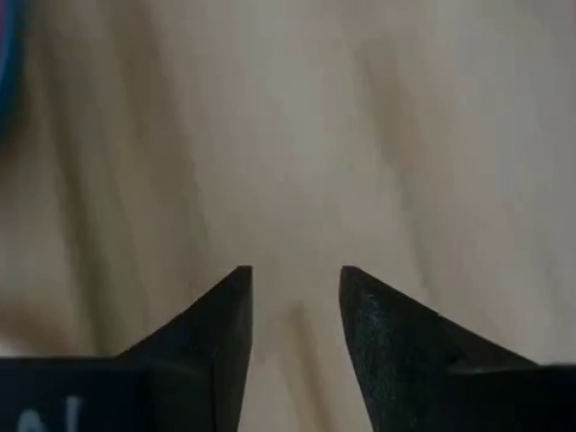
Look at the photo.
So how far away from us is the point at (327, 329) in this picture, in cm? about 22.7 centimeters
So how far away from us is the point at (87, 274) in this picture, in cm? about 21.9 centimeters
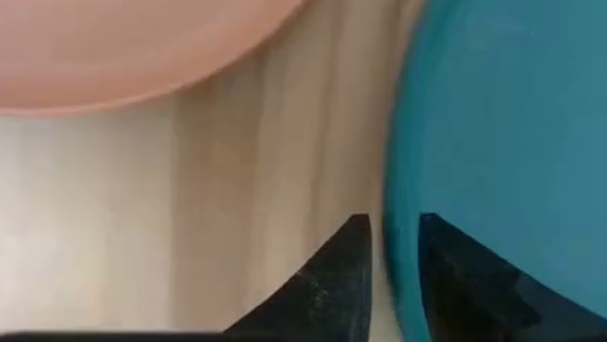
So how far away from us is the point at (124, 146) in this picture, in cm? about 15.7 centimeters
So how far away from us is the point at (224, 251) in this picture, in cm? about 17.4 centimeters
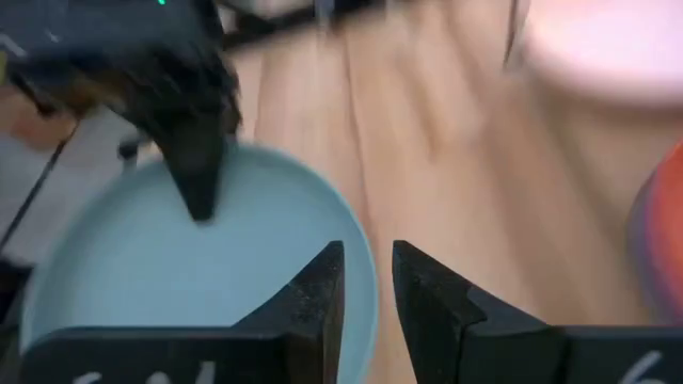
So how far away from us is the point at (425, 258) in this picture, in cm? about 9.1 centimeters
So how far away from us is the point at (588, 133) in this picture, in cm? about 30.9 centimeters
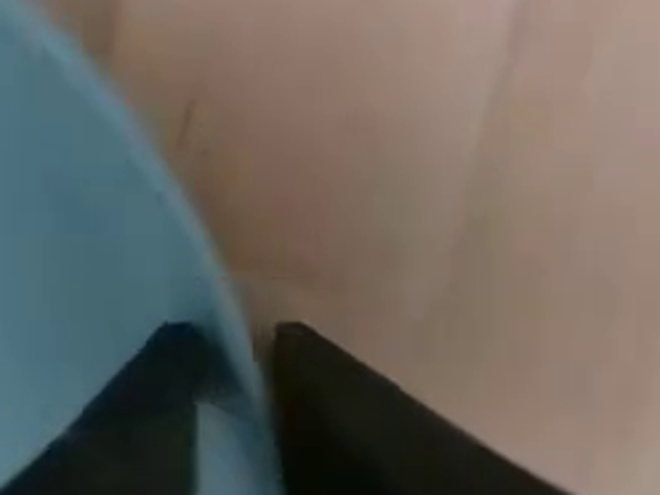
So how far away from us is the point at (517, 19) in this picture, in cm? about 9.8 centimeters
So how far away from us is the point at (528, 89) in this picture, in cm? about 10.1 centimeters
